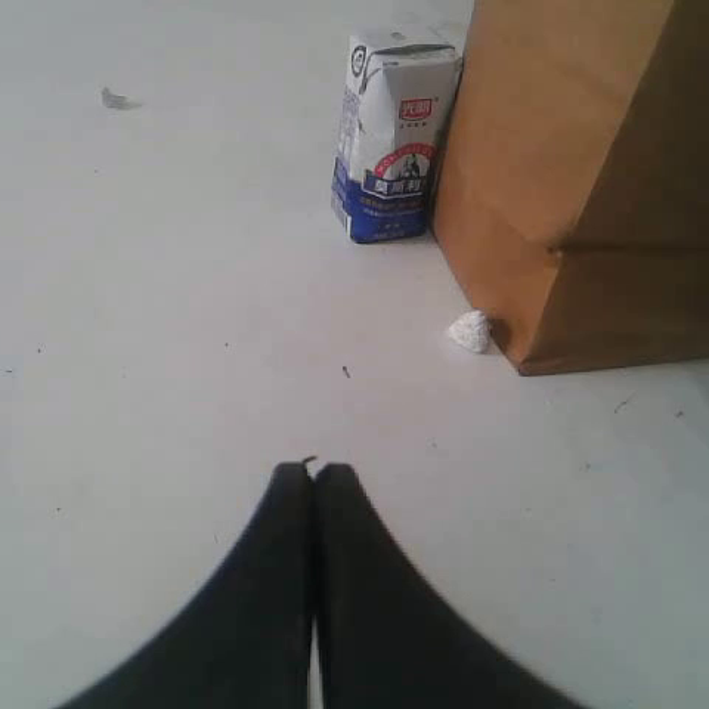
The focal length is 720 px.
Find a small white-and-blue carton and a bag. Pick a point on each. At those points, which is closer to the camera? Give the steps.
Small white-and-blue carton: at (395, 141), depth ≈ 35.1 cm
Bag: at (604, 179), depth ≈ 27.1 cm
Compare the depths: 27.1 < 35.1
Answer: bag
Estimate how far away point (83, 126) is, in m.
0.467
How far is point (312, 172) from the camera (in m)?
0.450
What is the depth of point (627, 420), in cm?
31.9
